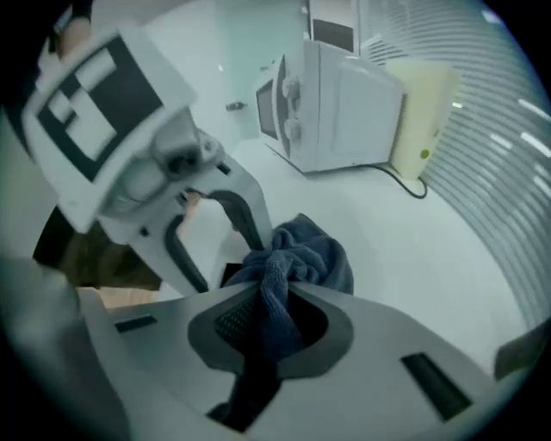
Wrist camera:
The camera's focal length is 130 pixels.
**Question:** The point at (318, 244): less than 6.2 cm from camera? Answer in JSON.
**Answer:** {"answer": false}

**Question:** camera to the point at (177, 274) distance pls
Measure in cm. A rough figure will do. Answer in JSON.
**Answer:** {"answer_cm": 8}

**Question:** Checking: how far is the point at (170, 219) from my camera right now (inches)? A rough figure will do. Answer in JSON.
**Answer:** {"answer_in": 3}

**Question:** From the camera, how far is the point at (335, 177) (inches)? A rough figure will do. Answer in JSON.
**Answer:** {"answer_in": 11}

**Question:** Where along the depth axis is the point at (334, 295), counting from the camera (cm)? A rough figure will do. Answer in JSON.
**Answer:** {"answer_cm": 7}

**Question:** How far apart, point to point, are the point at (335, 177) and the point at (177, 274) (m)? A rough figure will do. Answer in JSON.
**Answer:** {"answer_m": 0.33}

